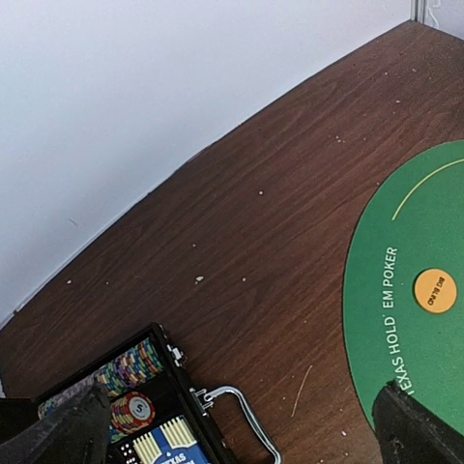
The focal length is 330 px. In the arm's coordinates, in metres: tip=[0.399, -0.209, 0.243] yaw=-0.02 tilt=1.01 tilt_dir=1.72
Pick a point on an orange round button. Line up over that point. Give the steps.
Orange round button: pixel (434, 287)
Where the gripper would land: (304, 415)
Gap right in the image ≈ 0.151 m
Gap up in the image ≈ 0.113 m
Image right, in the arm's axes = (cos(yaw), sin(yaw)) = (cos(-0.02), sin(-0.02)) = (1.000, -0.020)
Image up, in the arm's axes = (-sin(yaw), cos(yaw)) = (0.020, 1.000)
Move = gap right × image right + gap up × image up = 0.151 × (1.000, -0.020) + 0.113 × (0.020, 1.000) = (0.153, 0.110) m
Goal = tip + move = (0.399, -0.209) + (0.153, 0.110) = (0.552, -0.099) m
Distance to move = √(0.153² + 0.110²) = 0.188 m
Lined up before the move (within 0.02 m)? 0.188 ≥ 0.02, so no
